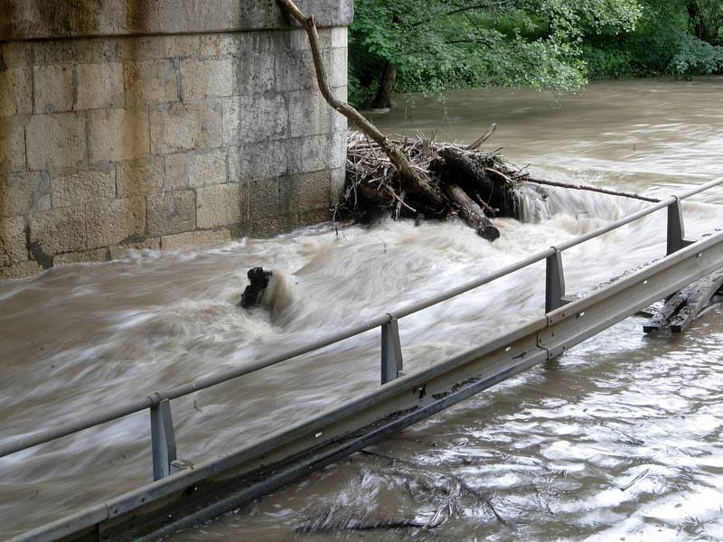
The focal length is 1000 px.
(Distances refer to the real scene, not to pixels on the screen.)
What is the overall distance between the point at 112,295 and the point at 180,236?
146 centimetres

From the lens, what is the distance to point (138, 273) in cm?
1012

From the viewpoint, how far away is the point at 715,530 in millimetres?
4711

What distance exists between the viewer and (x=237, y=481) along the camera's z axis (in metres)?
4.95

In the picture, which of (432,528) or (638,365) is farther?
(638,365)

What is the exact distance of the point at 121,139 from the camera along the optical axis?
33.0ft

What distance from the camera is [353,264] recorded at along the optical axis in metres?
10.5

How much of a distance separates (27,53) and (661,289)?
5.95m

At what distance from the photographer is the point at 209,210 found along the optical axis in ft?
36.0

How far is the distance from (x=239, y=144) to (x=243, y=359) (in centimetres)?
371

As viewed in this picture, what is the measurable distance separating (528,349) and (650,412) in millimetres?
855

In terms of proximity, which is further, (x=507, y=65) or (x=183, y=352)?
(x=507, y=65)

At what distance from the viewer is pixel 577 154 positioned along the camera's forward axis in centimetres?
1603

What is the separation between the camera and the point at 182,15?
1015 cm

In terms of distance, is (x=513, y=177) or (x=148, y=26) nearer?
(x=148, y=26)

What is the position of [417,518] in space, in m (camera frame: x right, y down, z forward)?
(0.28, 1.22, 4.95)

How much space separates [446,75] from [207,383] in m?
15.4

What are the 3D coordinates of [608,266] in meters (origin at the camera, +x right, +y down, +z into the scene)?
(2.44, -0.04, 9.92)

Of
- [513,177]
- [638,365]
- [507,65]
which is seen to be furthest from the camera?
[507,65]

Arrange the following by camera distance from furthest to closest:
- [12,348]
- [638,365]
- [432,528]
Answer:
[12,348] → [638,365] → [432,528]

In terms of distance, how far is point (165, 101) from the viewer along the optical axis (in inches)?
406

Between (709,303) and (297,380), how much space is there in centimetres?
339

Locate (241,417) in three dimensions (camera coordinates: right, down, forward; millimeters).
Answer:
(-783, 960, 6566)
